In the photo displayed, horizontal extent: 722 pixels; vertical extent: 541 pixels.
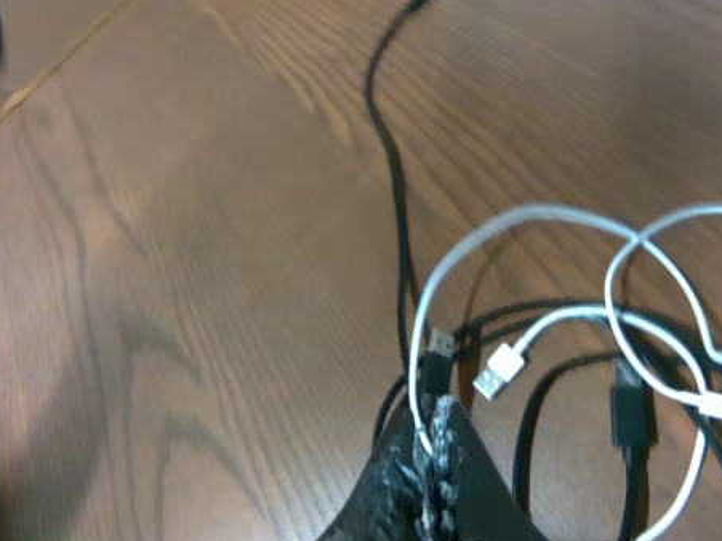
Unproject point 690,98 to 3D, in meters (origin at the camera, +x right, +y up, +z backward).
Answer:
(0.179, 0.094, -0.263)

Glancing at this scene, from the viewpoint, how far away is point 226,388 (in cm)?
34.4

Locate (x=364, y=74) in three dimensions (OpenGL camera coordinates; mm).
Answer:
(4, 154, -409)

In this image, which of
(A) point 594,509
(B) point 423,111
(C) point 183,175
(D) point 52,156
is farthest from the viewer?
(D) point 52,156

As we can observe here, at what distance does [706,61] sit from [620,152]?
0.234 ft

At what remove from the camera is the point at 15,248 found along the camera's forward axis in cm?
56.7

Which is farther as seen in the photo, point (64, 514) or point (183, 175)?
point (183, 175)

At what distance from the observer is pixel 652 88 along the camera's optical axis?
0.28m

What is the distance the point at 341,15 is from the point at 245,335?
0.29 meters

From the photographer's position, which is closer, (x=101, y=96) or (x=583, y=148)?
(x=583, y=148)

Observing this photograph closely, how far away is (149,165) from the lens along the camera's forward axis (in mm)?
507

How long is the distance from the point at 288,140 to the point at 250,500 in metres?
0.26

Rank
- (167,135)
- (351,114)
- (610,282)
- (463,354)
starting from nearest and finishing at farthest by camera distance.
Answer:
(610,282)
(463,354)
(351,114)
(167,135)

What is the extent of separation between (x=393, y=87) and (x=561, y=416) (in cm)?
26.4

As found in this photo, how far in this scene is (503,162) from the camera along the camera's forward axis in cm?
30.8

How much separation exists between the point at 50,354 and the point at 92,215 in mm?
137

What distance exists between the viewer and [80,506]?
1.197ft

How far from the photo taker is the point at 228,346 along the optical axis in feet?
1.18

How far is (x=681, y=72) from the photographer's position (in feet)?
0.89

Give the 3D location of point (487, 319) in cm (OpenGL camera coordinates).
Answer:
(6.8, -2.6, -27.1)

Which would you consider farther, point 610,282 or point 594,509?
point 610,282

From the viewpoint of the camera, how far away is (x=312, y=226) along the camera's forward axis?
0.37 m

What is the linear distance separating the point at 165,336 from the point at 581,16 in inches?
14.29
